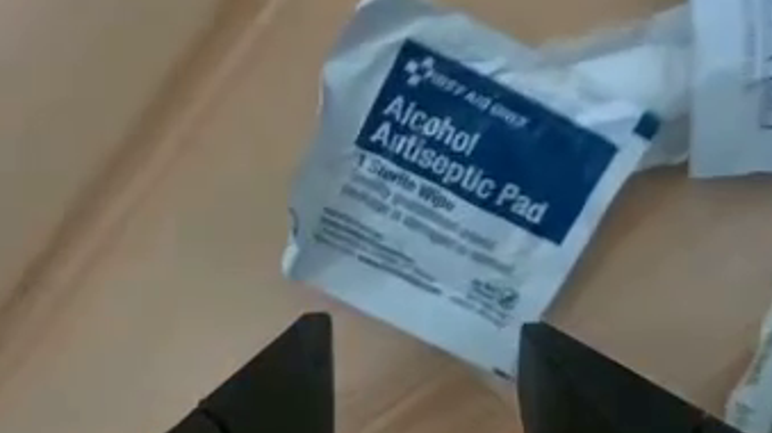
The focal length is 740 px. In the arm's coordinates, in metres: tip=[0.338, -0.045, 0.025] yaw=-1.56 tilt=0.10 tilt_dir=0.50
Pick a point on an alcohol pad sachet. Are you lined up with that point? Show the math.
Alcohol pad sachet: at (463, 183)
Where the gripper would land: (431, 317)
Gap right in the picture ≈ 0.005 m
Gap up in the picture ≈ 0.022 m
Picture right, in the arm's axes = (cos(yaw), sin(yaw)) = (cos(-1.56), sin(-1.56)) = (0.011, -1.000)
Picture up, in the arm's axes = (-sin(yaw), cos(yaw)) = (1.000, 0.011)
Move = gap right * picture right + gap up * picture up = 0.005 * (0.011, -1.000) + 0.022 * (1.000, 0.011) = (0.022, -0.005) m
New position = tip + move = (0.338, -0.045) + (0.022, -0.005) = (0.360, -0.050) m
Length of the move = sqrt(0.022^2 + (-0.005)^2) = 0.023 m
Lined up (within 0.02 m)? 0.023 >= 0.02, so no
